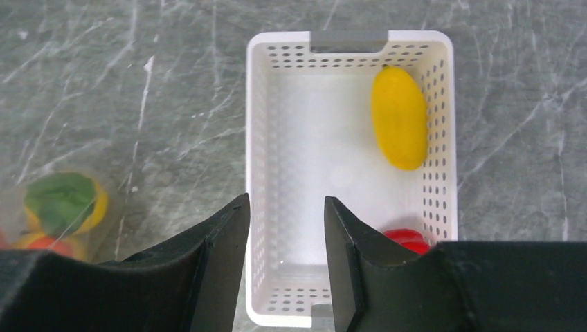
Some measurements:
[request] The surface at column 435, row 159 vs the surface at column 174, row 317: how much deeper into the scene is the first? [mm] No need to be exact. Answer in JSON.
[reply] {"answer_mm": 269}
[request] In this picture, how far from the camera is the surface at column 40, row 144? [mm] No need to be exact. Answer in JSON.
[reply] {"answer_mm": 395}
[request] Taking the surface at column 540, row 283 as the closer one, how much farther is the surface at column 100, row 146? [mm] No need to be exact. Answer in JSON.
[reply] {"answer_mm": 361}
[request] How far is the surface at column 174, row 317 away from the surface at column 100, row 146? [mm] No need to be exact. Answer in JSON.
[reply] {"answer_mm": 409}
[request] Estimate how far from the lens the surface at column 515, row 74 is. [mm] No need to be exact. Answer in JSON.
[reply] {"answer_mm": 383}
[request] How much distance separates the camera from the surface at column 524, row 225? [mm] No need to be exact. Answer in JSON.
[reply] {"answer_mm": 376}
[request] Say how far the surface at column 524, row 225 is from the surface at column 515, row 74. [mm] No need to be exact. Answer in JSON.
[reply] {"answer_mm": 194}
